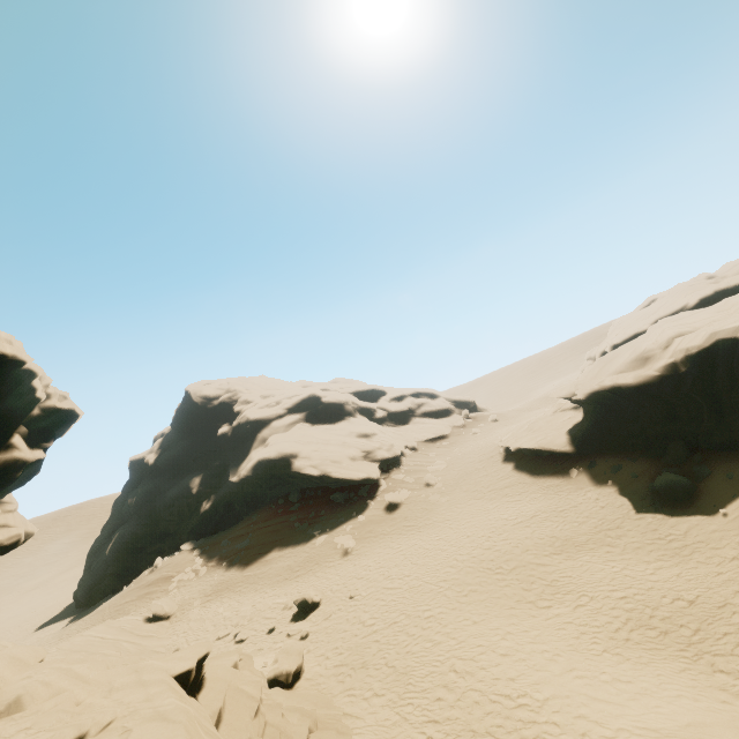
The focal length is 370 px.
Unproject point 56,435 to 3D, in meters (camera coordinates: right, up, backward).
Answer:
(-12.38, -2.62, -14.59)

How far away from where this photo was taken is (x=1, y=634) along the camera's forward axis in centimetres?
4428

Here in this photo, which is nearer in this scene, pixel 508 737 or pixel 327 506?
pixel 508 737

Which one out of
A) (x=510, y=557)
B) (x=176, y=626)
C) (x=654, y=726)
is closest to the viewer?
(x=654, y=726)

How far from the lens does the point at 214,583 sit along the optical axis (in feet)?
93.6

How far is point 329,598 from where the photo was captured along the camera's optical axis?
2047cm

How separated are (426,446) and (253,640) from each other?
27101mm

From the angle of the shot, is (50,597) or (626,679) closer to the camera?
(626,679)

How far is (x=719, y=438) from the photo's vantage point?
1794cm

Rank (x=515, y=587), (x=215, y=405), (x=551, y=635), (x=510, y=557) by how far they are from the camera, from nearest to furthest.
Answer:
(x=551, y=635) < (x=515, y=587) < (x=510, y=557) < (x=215, y=405)

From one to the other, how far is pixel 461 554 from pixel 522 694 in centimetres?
937

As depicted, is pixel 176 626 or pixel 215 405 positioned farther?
pixel 215 405

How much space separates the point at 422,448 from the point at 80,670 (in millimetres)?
35621

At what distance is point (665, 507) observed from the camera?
18000 millimetres

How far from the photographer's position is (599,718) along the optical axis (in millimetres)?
9523

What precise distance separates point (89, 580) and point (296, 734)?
145ft

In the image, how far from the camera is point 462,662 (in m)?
12.7

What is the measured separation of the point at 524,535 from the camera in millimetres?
20266

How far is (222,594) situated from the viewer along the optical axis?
2686 centimetres

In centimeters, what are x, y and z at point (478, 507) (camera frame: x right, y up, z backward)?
(765, -967, -2591)

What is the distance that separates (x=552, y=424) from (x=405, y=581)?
17.6 metres

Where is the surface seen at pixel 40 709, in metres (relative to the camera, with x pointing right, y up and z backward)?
(-6.75, -6.99, -7.60)

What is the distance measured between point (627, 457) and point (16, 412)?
94.5ft
